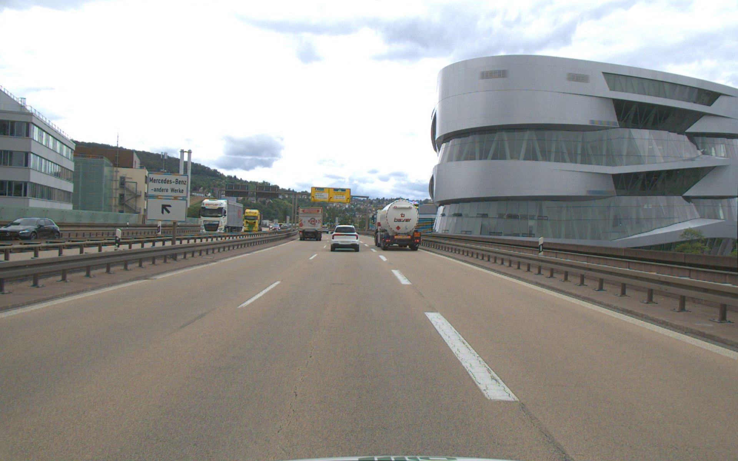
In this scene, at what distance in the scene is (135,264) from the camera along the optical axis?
2086cm

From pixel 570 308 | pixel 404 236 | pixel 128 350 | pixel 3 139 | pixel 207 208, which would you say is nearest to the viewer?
pixel 128 350

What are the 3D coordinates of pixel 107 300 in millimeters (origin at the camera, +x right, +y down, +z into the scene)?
(-5374, 1419, 12484)

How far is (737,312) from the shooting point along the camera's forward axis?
11.4 m

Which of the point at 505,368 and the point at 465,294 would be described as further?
the point at 465,294

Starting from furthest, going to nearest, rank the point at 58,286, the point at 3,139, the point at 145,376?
the point at 3,139 → the point at 58,286 → the point at 145,376

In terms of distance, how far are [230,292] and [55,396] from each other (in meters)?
9.00

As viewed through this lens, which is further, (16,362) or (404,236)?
(404,236)

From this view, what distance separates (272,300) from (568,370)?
744 cm

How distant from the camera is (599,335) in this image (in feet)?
30.6

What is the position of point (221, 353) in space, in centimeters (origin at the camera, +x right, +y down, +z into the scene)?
(-186, 146, 752)

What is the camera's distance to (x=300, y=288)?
1563 cm

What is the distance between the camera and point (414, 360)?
733cm

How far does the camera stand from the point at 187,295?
13.7 metres

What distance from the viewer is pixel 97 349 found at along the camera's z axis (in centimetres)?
776

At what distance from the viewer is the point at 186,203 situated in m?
25.0

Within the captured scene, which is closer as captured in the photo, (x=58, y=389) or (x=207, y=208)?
(x=58, y=389)

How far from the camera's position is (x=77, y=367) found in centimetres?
673

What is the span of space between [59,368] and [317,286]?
991 cm

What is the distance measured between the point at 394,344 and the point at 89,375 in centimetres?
373

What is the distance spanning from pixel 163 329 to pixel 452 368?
4.67 metres

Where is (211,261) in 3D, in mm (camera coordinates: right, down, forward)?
(-6911, 1377, 26207)

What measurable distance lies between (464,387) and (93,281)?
1218 cm
